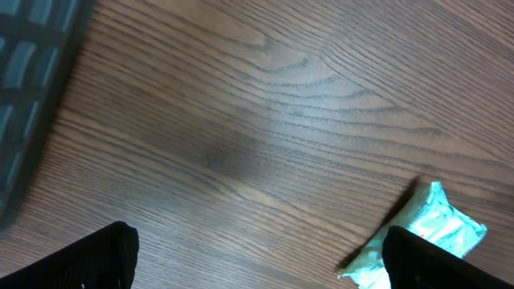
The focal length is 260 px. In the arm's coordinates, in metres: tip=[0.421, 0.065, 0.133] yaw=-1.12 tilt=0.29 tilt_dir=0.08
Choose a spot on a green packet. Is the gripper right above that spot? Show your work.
Green packet: pixel (429, 217)
Where the gripper would land: (240, 154)
Error right in the image ≈ 0.169 m
Error up in the image ≈ -0.053 m
Image right, in the arm's axes = (cos(yaw), sin(yaw)) = (cos(-1.12), sin(-1.12)) = (0.436, -0.900)
Image up, in the arm's axes = (-sin(yaw), cos(yaw)) = (0.900, 0.436)
Move = error right * image right + error up * image up = 0.169 * (0.436, -0.900) + (-0.053) * (0.900, 0.436) = (0.026, -0.175) m
Goal = tip + move = (0.421, 0.065) + (0.026, -0.175) = (0.447, -0.110) m
Length of the move = sqrt(0.026^2 + (-0.175)^2) = 0.177 m
Lined up (within 0.02 m)? 0.177 >= 0.02, so no
